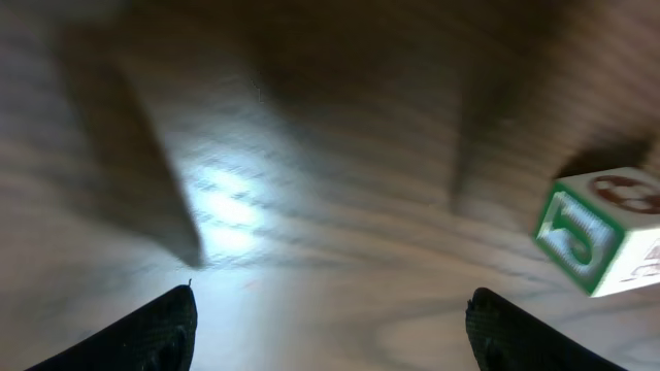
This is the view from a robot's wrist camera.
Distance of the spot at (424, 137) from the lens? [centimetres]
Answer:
9.7 centimetres
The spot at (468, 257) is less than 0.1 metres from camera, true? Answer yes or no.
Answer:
No
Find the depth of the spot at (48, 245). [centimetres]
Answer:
8.9 centimetres
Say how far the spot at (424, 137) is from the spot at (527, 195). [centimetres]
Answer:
5.2 centimetres
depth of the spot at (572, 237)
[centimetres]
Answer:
11.1 centimetres
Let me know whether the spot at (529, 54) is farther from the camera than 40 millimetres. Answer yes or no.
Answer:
Yes
